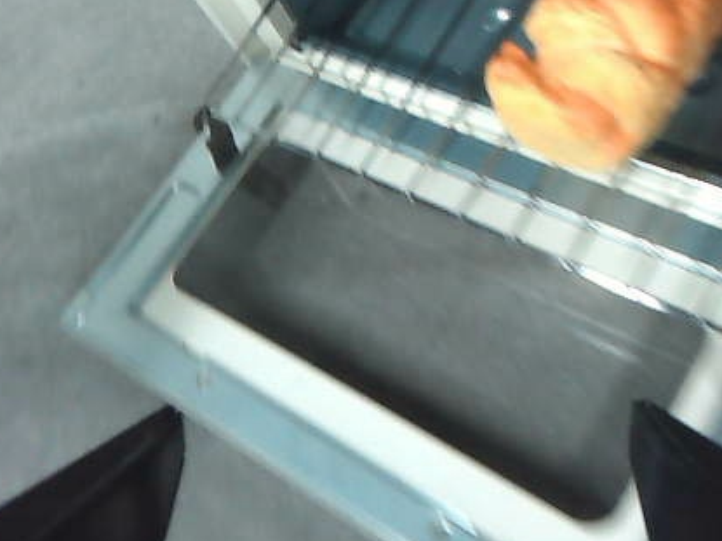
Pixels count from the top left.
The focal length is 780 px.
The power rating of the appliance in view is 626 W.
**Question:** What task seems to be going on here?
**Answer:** It looks like a croissant is being put into or taken out of a toaster oven.

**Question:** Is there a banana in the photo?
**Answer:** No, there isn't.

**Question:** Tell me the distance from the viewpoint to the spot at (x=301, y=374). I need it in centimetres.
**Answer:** 33.1 cm

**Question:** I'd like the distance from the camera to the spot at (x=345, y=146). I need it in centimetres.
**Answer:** 37.1 cm

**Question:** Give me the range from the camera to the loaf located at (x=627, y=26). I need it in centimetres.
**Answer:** 23.8 cm

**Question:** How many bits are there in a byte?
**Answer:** Eight bits

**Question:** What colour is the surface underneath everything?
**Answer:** The surface is grey.

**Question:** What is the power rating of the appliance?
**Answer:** The appliance's power rating is 626 W.

